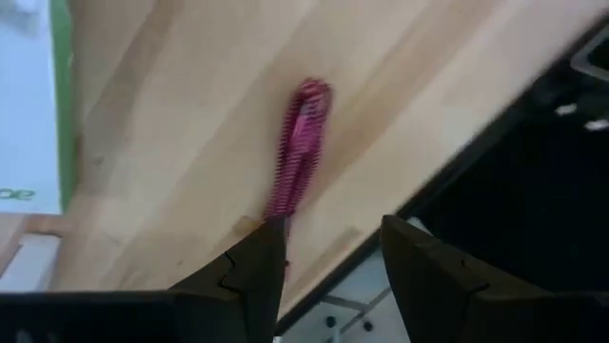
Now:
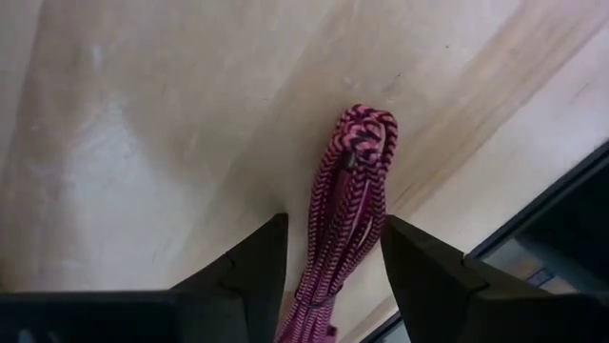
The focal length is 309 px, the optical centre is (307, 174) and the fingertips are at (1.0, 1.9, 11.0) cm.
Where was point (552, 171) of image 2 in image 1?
[442, 154]
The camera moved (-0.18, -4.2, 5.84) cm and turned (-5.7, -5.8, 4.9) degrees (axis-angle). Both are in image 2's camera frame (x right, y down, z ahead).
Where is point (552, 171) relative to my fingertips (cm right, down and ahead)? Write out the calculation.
In image 1: (442, 154)
Lens distortion: small
With the camera's turn undone = (442, 154) rotated by (5.7, 5.8, -4.9) degrees = (480, 107)
Shift in x = 480 - 552 = -72 px
Pixels from centre = 480 - 307 = 173 px
Depth = (focal length · move right - pixels from centre · move ahead) / shift = (309 · (-0.18) - 173 · 5.84) / (-72) = (-55.62 - 1010.32) / (-72) = -1065.94 / (-72) = 14.8 cm
Right of the camera ≈ 11.9 cm
Down from the camera ≈ -0.2 cm
From the fingertips = (right, down, depth) - fingertips = (11.9, -0.2, 14.8) - (1.0, 1.9, 11.0) = (10.9, -2.1, 3.8) cm
Would closing now pinch that exact spot? no
